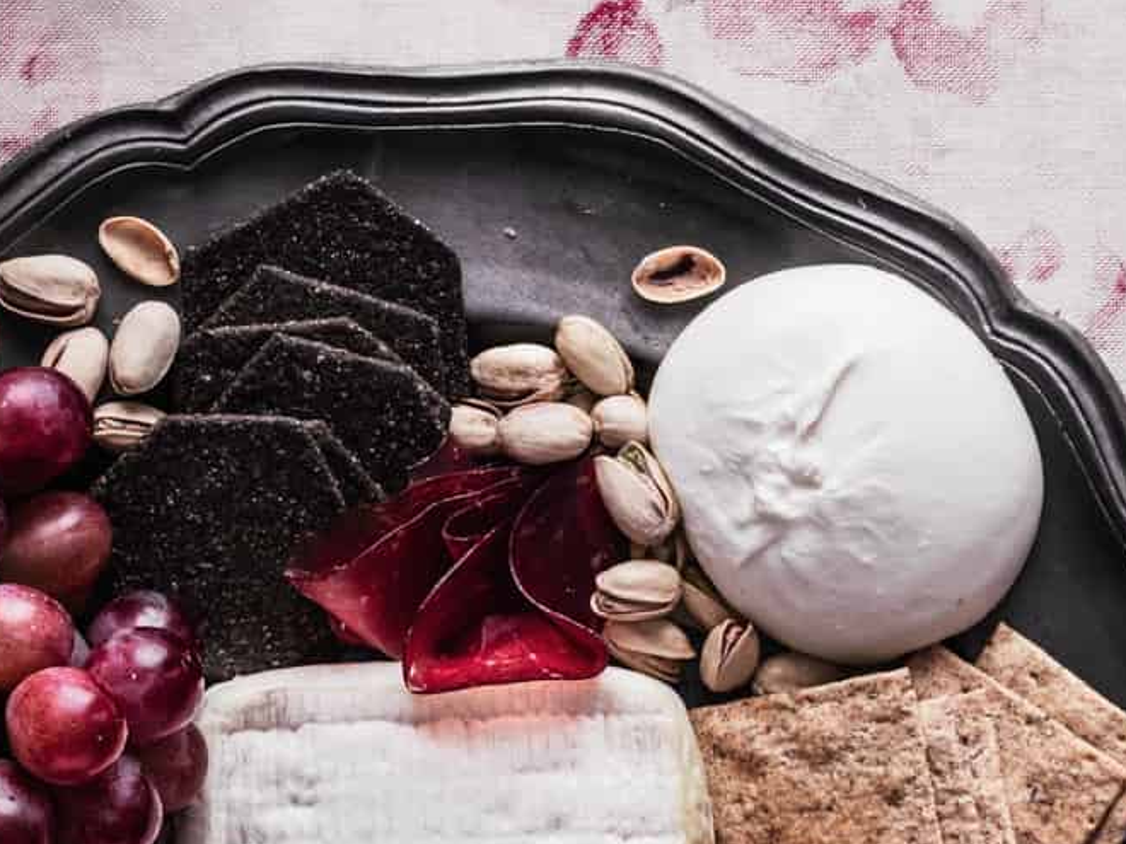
From where the picture was taken, the white burrata ball at (848,459) is about 74.0 centimetres away.
The z-distance from the camera to point (811,271) is 75.5 centimetres.
Relative to the camera, the seeded cracker at (1099,737) sits at a depth of 75.6 centimetres.
Measured from the camera, the pewter serving tray at (529,271) is 77.3 centimetres away.
A straight line from the pewter serving tray at (529,271) to the seeded cracker at (1099,737) would be 15.0 centimetres long.
The distance between the lens and point (654,713) is 76.3 centimetres.
From the lens, point (135,60) is about 80.2 centimetres away.
